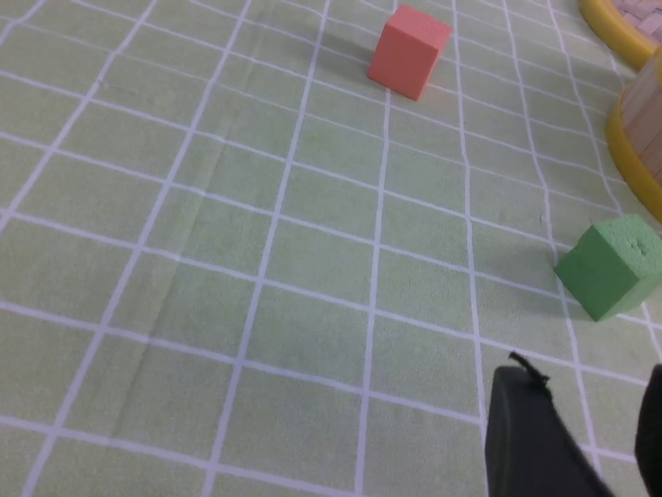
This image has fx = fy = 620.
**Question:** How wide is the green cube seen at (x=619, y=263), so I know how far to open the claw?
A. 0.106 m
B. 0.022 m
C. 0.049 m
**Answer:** C. 0.049 m

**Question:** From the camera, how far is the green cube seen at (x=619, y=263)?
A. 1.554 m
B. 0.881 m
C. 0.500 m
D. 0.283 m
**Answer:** D. 0.283 m

